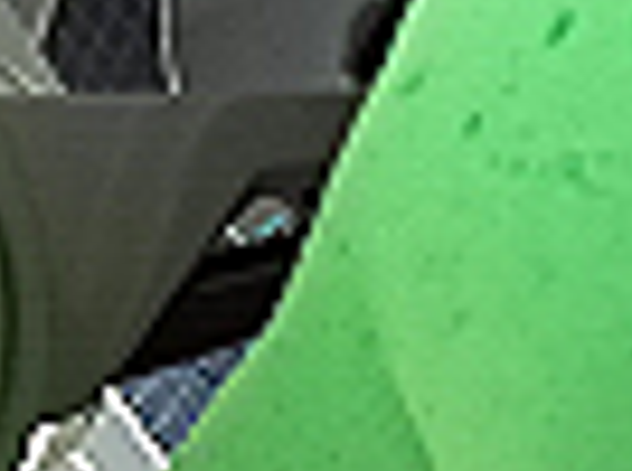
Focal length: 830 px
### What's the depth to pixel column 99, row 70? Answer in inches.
around 43.8 inches

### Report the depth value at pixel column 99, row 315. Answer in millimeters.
around 215 millimeters

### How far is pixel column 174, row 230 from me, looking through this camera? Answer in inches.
around 9.0 inches

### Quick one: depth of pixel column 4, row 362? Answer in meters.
around 0.165 meters

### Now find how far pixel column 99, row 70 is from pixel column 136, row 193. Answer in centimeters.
around 94.5 centimeters

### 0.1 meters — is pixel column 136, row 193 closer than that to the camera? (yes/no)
no

